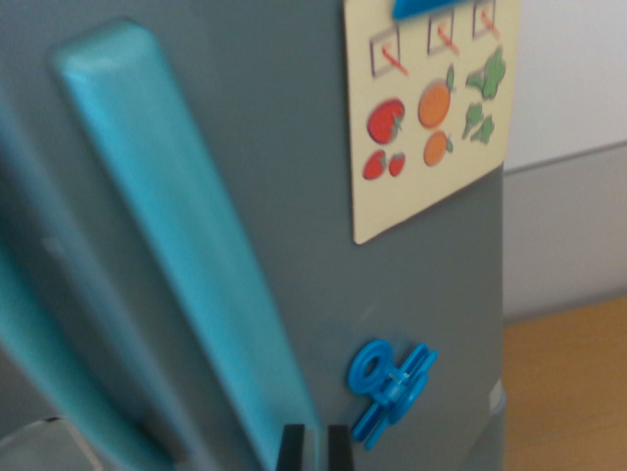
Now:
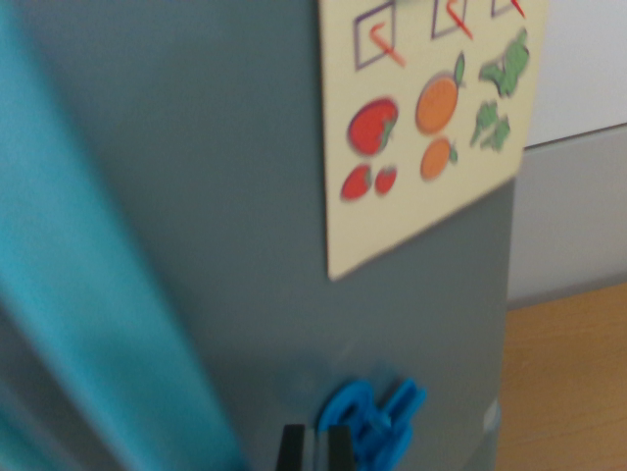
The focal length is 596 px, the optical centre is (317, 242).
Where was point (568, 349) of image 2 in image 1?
[578, 354]
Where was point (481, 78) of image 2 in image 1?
[468, 84]
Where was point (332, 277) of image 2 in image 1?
[357, 243]
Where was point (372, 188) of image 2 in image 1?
[387, 170]
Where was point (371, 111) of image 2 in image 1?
[384, 109]
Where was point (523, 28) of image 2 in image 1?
[499, 46]
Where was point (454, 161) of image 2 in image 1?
[450, 150]
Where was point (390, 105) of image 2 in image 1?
[398, 105]
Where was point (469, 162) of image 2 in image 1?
[462, 152]
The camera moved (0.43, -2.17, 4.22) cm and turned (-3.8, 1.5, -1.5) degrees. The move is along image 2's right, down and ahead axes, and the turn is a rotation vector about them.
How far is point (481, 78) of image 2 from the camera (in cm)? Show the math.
Match in image 1: (468, 84)
Lens distortion: small
Without the rotation = (468, 84) rotated by (3.8, -1.5, 1.5) degrees = (459, 46)
Shift in y = 46 − 78 = -32 px
Pixels from centre = 46 − 242 = -196 px
Depth = (focal length × move down − pixels from centre × move ahead) ÷ shift = (596 × (-2.17) − (-196) × 4.22) ÷ (-32) = (-1293.32 − (-827.12)) ÷ (-32) = -466.2 ÷ (-32) = 14.6 cm
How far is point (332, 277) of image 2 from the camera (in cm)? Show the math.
Match in image 1: (357, 243)
Lens distortion: small
Without the rotation = (357, 243) rotated by (3.8, -1.5, 1.5) degrees = (342, 204)
Shift in y = 204 − 277 = -73 px
Pixels from centre = 204 − 242 = -38 px
Depth = (focal length × move down − pixels from centre × move ahead) ÷ shift = (596 × (-2.17) − (-38) × 4.22) ÷ (-73) = (-1293.32 − (-160.36)) ÷ (-73) = -1132.96 ÷ (-73) = 15.5 cm
